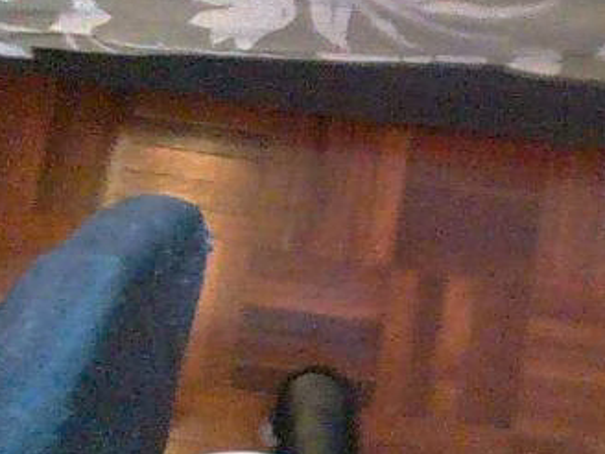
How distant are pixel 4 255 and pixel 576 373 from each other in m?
0.549

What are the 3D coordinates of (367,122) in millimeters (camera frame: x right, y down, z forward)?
(61, -98, 690)

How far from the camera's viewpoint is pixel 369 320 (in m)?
0.697

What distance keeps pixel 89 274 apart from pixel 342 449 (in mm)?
628

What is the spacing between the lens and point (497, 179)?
26.94 inches

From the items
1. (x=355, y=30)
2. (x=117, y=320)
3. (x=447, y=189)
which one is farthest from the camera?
(x=447, y=189)

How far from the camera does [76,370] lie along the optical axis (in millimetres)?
67

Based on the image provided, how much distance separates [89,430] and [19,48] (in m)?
0.524

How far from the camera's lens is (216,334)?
27.89 inches

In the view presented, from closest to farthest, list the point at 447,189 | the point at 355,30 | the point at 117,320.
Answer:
the point at 117,320 → the point at 355,30 → the point at 447,189

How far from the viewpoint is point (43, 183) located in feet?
2.362

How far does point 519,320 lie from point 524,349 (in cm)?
2.9

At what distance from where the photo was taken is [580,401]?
0.684 m

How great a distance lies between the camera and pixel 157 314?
84 millimetres

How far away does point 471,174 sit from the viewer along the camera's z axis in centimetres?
68.6

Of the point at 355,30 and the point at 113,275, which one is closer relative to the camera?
the point at 113,275

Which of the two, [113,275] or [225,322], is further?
[225,322]

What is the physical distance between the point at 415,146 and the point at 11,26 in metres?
0.356

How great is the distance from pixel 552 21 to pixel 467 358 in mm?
402

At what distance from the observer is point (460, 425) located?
694 millimetres

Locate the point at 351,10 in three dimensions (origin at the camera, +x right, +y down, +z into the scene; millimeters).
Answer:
(27, -120, 401)

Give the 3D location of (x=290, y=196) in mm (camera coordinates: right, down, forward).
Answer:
(-11, -29, 698)
